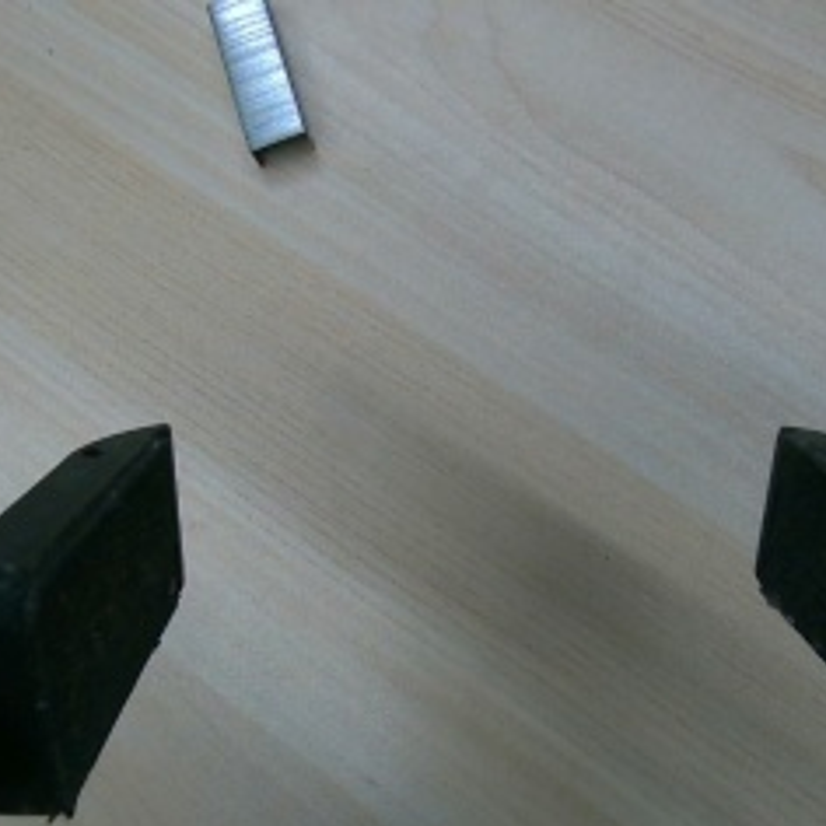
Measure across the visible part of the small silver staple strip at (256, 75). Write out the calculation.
True span ≈ 1.2 cm
Endpoints: (232, 83), (286, 67)
Apparent span = √((286 − 232)² + (83 − 67)²) = 56 px
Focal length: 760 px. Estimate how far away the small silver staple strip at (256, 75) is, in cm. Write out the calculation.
Distance from the camera = focal length × true span ÷ apparent span = 760 × 1.2 ÷ 56 = 16.3 cm
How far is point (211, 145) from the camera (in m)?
0.164
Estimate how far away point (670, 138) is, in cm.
15.0
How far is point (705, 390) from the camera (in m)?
0.143
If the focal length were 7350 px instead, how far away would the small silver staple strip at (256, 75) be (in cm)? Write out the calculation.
Distance from the camera = focal length × true span ÷ apparent span = 7350 × 1.2 ÷ 56 = 157.5 cm
